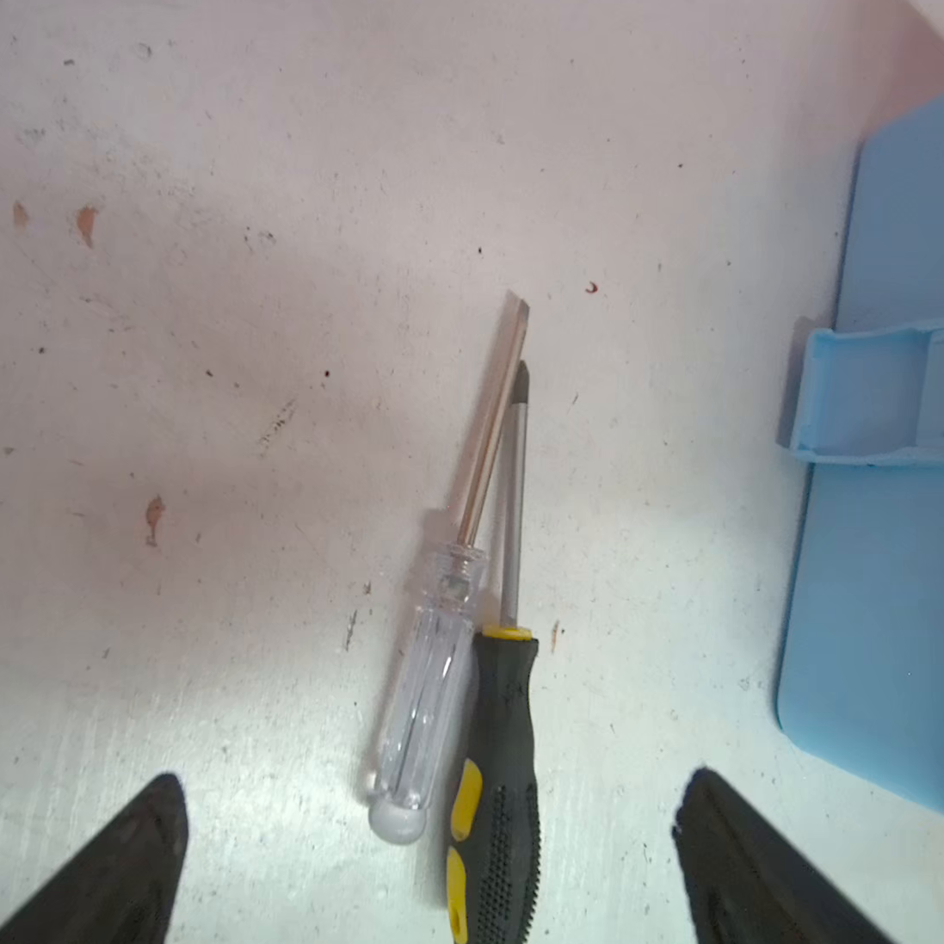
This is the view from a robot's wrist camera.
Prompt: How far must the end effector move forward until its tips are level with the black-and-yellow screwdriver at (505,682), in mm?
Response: Roughly 60 mm.

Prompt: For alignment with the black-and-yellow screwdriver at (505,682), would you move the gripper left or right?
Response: Right.

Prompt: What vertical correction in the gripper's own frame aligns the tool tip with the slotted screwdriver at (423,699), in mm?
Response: Down by 32 mm.

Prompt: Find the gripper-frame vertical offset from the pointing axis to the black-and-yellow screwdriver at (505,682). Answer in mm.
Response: Down by 32 mm.

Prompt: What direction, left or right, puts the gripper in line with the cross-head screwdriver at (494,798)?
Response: Right.

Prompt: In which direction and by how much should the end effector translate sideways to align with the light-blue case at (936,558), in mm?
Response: Right by 169 mm.

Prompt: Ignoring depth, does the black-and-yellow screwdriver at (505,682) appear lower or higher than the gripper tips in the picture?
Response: Higher.

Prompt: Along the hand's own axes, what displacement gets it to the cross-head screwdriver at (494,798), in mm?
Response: Right by 19 mm; down by 53 mm; forward by 42 mm.

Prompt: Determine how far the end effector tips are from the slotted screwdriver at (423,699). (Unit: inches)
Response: Roughly 2.5 in.

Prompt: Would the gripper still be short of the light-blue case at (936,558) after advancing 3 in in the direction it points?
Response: Yes.

